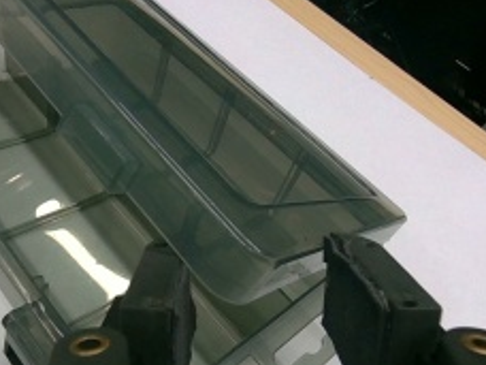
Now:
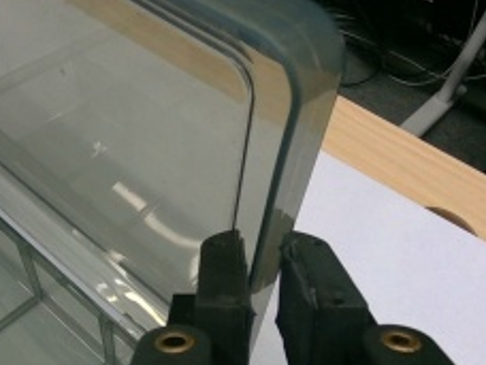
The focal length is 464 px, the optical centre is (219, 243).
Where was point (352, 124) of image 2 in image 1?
[441, 115]
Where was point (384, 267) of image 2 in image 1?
[480, 213]
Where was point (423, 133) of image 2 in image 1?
hidden
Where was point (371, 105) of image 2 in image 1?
hidden
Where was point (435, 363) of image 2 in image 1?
on the gripper
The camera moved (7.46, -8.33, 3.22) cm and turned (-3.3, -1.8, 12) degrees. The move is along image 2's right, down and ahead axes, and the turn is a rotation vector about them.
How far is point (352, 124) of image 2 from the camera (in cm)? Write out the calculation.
Match in image 1: (441, 115)
Lens distortion: small
With the camera's turn undone = (441, 115) rotated by (3.3, 1.8, -12) degrees = (428, 37)
Parallax in y = 37 - 124 = -87 px
Pixels from centre = 37 - 243 = -206 px
Depth = (focal length · move down - pixels from centre · move ahead) / parallax = (464 · (-8.33) - (-206) · 3.22) / (-87) = (-3865.12 - (-663.32)) / (-87) = -3201.8 / (-87) = 36.8 cm
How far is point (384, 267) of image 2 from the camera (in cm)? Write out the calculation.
Match in image 1: (480, 213)
Lens distortion: small
With the camera's turn undone = (480, 213) rotated by (3.3, 1.8, -12) degrees = (487, 129)
Parallax in y = 129 - 267 = -138 px
Pixels from centre = 129 - 243 = -114 px
Depth = (focal length · move down - pixels from centre · move ahead) / parallax = (464 · (-8.33) - (-114) · 3.22) / (-138) = (-3865.12 - (-367.08)) / (-138) = -3498.04 / (-138) = 25.3 cm
